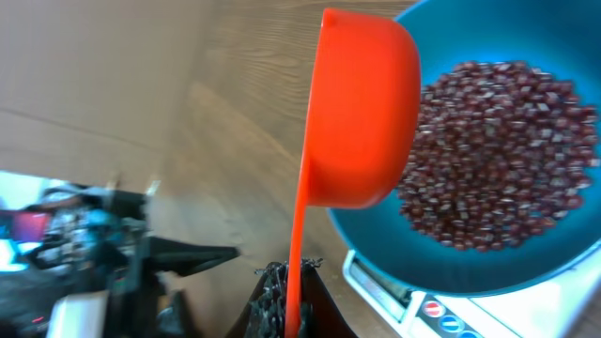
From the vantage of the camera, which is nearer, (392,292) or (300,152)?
(392,292)

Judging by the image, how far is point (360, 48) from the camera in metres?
0.095

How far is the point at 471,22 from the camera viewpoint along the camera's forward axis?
0.183m

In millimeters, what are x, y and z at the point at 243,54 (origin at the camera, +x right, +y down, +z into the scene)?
(-110, -228, 615)

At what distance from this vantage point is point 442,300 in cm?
21.8

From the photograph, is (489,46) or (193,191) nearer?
(489,46)

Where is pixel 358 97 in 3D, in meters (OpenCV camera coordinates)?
(0.018, -0.021, 0.092)

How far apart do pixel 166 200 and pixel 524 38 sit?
0.794 meters

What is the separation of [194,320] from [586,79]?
1.971 feet

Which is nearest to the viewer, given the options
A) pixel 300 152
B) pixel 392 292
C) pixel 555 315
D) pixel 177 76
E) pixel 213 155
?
pixel 555 315

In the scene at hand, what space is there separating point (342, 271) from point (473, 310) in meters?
0.136

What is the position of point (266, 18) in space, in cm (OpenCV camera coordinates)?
(-6.0, -28.3, 57.5)

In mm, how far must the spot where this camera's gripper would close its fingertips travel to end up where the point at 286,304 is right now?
30

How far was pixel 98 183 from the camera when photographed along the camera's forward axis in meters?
0.854

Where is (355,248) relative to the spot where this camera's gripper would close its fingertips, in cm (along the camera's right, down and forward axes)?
(3.5, 1.4, 9.0)

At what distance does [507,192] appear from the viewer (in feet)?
0.569

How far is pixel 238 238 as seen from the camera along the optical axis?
48.5 centimetres

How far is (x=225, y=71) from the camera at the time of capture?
26.43 inches

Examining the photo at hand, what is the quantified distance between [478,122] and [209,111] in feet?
1.966

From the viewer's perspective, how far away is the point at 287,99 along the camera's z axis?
0.461m

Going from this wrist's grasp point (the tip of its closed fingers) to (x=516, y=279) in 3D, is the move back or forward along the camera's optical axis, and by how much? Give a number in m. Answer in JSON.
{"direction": "forward", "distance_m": 0.035}

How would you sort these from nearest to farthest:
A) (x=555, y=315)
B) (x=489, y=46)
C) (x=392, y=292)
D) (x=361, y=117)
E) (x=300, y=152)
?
(x=361, y=117), (x=555, y=315), (x=489, y=46), (x=392, y=292), (x=300, y=152)

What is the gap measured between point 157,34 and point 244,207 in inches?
21.35

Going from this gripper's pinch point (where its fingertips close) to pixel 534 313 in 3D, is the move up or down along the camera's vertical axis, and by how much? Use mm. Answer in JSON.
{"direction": "down", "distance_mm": 50}

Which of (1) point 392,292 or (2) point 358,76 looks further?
(1) point 392,292

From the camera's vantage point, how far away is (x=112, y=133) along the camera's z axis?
2.655 ft

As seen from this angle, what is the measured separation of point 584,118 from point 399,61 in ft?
0.440
